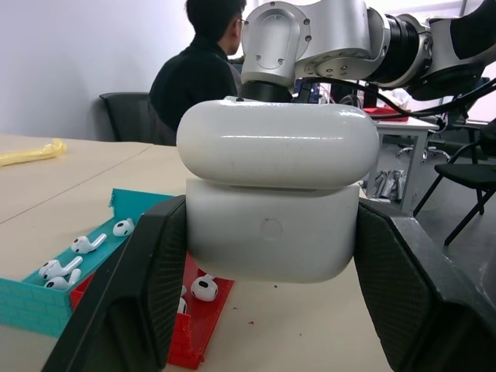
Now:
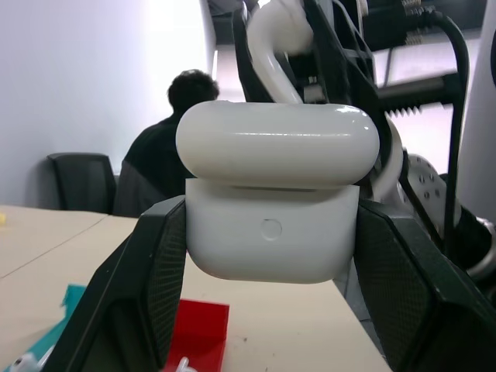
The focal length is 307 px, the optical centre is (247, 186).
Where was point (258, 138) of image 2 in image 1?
moved
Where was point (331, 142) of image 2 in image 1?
moved
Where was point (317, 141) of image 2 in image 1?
moved
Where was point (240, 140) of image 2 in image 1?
moved
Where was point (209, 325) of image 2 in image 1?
hidden
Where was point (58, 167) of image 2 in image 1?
[110, 107]
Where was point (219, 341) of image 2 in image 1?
hidden
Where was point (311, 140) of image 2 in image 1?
moved
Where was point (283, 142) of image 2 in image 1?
moved
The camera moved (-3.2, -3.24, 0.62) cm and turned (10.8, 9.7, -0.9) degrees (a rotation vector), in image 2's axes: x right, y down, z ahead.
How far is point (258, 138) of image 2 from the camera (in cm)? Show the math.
Match in image 1: it moved, so can't triangulate
Estimated depth ≈ 7.5 cm
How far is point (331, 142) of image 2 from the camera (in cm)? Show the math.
Match in image 1: it moved, so can't triangulate
Estimated depth ≈ 7.5 cm
